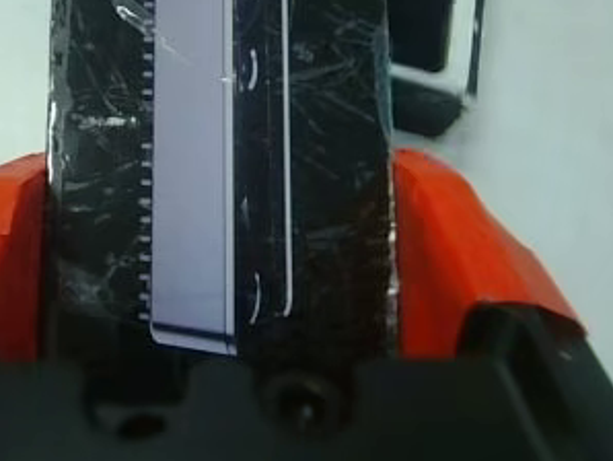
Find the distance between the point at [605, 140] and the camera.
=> 8.8in
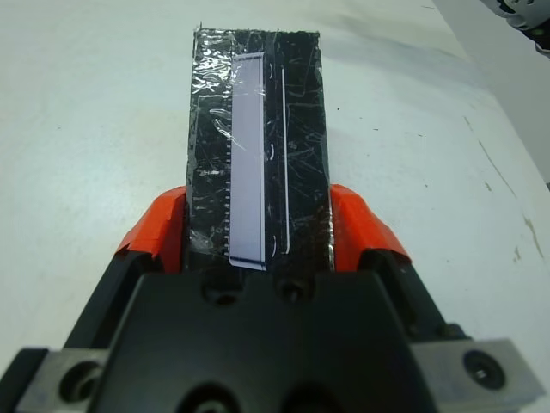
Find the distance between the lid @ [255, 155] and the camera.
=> 4.4in
